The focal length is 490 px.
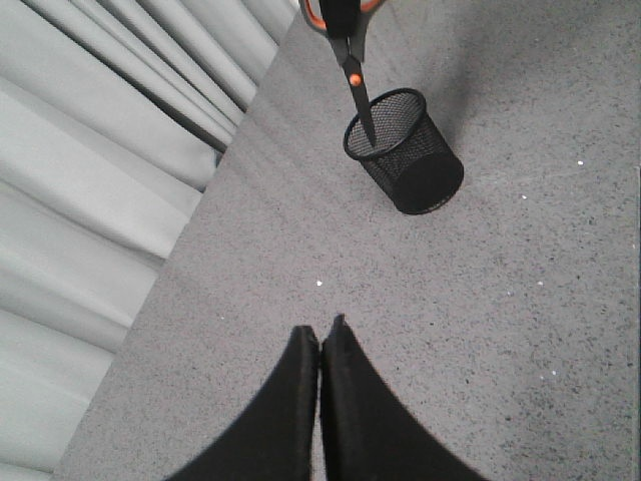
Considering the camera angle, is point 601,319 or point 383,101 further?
point 383,101

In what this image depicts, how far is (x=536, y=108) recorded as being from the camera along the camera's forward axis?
1.629ft

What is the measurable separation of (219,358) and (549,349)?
0.352m

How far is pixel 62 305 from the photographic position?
666mm

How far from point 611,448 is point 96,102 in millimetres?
736

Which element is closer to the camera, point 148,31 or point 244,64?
point 148,31

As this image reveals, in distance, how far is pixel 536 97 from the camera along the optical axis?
19.90 inches

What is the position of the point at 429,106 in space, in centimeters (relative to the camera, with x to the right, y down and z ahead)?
(13.2, -13.9, 60.5)

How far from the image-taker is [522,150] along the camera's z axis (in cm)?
47.7

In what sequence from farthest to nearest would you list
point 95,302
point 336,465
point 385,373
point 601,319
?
point 95,302 > point 385,373 > point 601,319 > point 336,465

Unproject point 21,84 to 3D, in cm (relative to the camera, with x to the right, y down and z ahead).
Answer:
(-39.6, -17.9, 65.8)

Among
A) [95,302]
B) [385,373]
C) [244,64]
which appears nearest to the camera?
[385,373]

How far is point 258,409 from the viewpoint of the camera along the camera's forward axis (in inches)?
3.03

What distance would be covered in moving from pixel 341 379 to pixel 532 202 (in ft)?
1.299

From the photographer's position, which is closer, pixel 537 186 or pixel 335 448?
pixel 335 448

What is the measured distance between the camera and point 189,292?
0.675 m

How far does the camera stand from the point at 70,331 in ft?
2.214

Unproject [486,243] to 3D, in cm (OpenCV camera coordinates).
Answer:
(14.7, 2.0, 44.1)

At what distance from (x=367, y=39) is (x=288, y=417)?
0.795 metres

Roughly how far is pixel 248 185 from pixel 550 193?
1.460 ft

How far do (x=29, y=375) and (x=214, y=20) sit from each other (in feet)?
2.160

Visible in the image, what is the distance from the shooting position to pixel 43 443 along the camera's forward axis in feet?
2.097

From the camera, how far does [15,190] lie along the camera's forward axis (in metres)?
0.643
